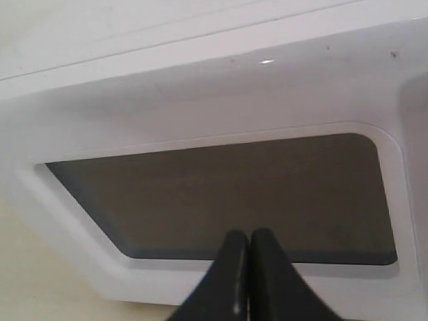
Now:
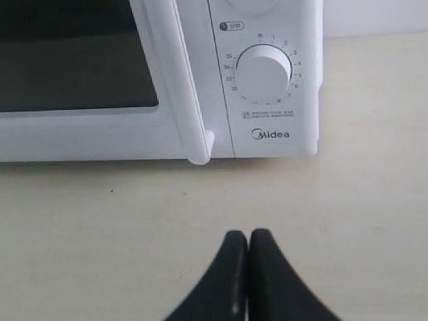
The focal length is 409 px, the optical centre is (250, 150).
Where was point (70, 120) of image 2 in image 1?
hidden
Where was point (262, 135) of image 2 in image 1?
out of view
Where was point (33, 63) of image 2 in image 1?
[231, 227]
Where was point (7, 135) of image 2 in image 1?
hidden
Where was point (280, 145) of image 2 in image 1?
out of view
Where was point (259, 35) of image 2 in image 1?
out of view
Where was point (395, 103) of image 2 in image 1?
out of view
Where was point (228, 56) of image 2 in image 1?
out of view
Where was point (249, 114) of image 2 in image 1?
out of view
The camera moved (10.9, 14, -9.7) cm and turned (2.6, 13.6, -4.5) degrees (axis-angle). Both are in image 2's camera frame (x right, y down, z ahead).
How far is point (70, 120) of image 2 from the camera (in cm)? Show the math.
In image 1: hidden, so can't triangulate
Depth ≈ 39.4 cm
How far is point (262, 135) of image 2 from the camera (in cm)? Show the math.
In image 1: out of view, so can't triangulate
Depth ≈ 38.0 cm
